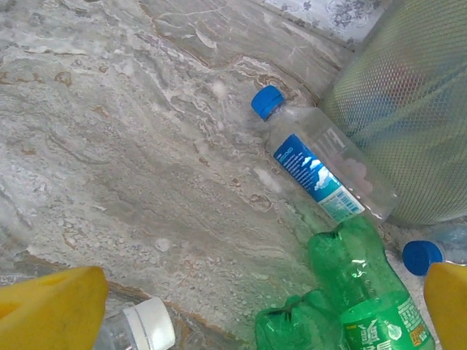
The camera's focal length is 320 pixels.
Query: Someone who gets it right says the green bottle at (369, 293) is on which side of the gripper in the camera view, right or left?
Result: right
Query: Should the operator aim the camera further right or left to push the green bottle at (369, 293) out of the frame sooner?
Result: left
